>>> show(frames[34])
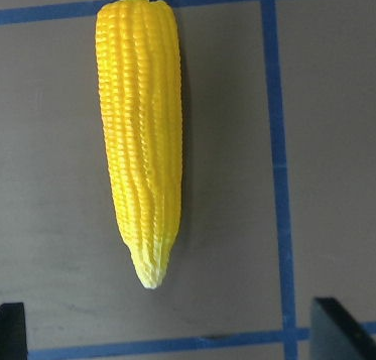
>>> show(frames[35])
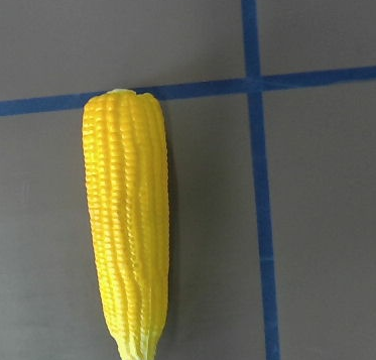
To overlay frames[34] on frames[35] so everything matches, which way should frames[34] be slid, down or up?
down

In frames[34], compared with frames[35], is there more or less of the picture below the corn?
more

